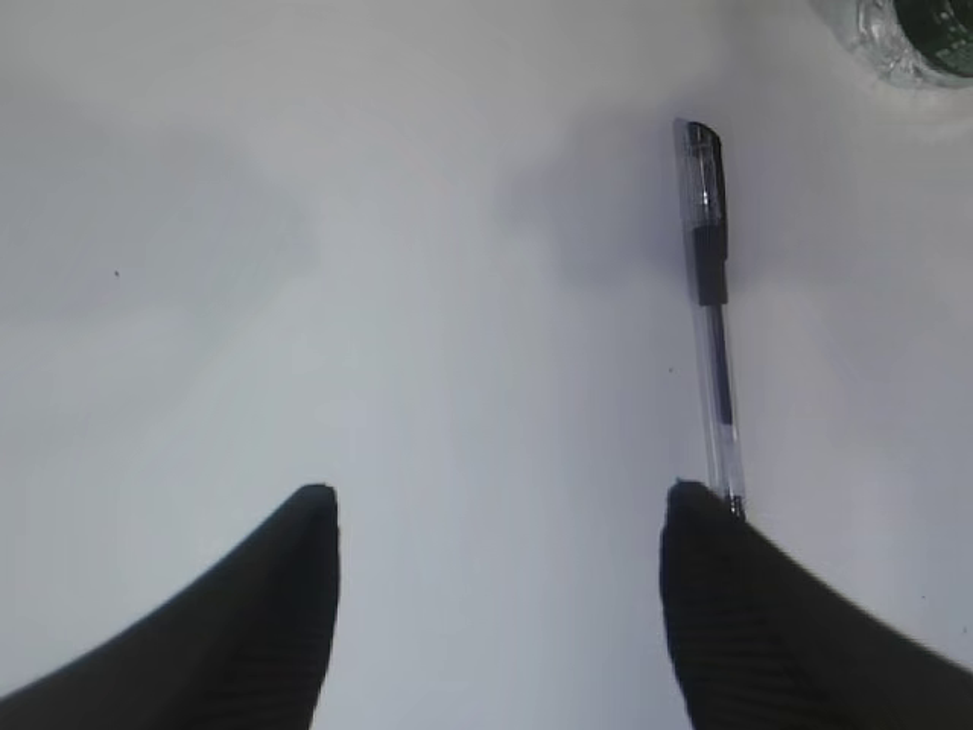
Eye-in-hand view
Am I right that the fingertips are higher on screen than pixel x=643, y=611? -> yes
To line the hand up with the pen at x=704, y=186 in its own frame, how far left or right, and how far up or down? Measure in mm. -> 78 mm to the right and 26 mm up
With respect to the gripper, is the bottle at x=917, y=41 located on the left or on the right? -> right
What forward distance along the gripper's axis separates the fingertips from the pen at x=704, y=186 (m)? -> about 0.183 m
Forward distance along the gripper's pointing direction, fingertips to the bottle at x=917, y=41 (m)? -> about 0.178 m
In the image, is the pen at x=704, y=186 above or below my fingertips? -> above
